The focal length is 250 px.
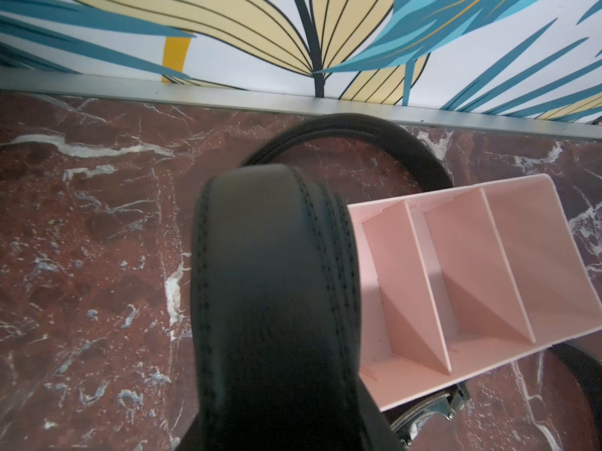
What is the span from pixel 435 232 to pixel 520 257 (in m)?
0.078

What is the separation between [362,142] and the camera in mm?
273

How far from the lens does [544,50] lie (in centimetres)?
27.2

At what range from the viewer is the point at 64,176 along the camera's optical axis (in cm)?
19.3

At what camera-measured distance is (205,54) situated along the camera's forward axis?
228 millimetres

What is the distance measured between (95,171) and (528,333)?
349 mm

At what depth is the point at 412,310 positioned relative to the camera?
0.626ft

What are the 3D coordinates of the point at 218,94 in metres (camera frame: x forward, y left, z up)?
(0.261, 0.087, 0.129)

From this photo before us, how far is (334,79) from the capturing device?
0.276 metres

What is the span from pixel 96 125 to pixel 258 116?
0.141m

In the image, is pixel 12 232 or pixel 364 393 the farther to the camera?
pixel 12 232

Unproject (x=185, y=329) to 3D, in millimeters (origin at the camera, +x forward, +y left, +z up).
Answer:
(192, 90, -76)

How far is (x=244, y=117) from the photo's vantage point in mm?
244

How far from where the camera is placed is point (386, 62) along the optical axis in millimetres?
263

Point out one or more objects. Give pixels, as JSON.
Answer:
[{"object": "coiled belt", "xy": [270, 293]}]

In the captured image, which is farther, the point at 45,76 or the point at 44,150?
the point at 45,76

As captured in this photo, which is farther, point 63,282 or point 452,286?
point 452,286

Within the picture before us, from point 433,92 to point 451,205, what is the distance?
0.160 meters
